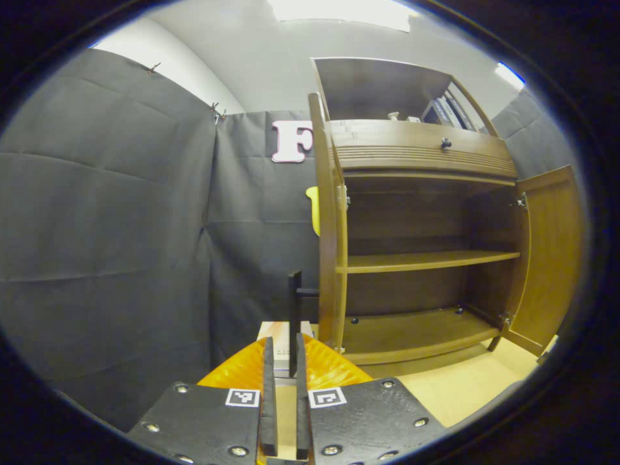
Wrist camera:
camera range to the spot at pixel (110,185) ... 0.495 metres
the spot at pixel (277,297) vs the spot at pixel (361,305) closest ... The spot at pixel (361,305)
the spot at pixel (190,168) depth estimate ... 0.971 metres
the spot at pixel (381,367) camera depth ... 0.476 metres
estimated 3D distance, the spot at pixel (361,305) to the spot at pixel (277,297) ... 0.496 metres
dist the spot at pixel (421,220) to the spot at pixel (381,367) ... 0.663 metres
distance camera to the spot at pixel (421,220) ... 0.809 metres
